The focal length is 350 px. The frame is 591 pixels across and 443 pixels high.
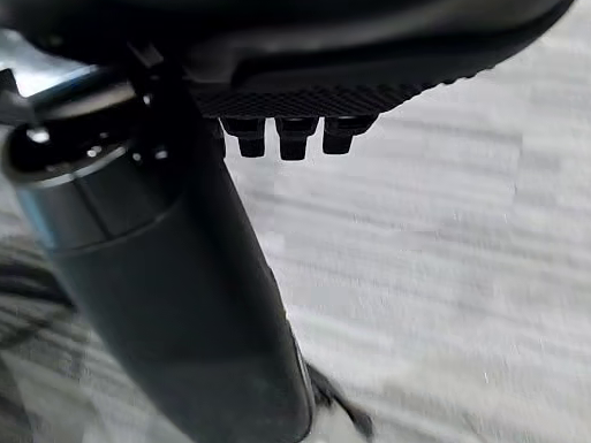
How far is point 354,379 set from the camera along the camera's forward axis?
23.15 inches

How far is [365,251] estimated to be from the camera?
0.66 metres

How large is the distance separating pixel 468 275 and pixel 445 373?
0.17 metres

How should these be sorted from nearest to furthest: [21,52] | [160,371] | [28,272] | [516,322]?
[21,52] < [160,371] < [516,322] < [28,272]

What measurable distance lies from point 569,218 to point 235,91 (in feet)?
2.40

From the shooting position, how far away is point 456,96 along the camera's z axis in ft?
2.42

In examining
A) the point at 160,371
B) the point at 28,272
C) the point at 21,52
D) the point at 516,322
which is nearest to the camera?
the point at 21,52

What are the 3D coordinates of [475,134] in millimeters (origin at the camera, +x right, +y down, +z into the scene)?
(346, -170, 701)

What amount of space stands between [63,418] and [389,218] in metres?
0.74

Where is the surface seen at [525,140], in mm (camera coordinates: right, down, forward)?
(427, -150, 679)

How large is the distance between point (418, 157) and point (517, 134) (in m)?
0.18

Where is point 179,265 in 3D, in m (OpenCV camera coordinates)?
(-0.019, 0.007, 0.056)

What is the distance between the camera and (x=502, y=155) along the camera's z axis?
2.221 ft

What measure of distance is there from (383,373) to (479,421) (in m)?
0.15

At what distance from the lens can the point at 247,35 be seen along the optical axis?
5.0cm

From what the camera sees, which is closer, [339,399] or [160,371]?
[160,371]

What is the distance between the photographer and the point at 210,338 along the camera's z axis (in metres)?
0.07

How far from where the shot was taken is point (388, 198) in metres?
0.69

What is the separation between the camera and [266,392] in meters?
0.08

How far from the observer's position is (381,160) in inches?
28.14

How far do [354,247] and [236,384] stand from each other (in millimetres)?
603

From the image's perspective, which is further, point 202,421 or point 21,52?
point 202,421

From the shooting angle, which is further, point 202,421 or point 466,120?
point 466,120
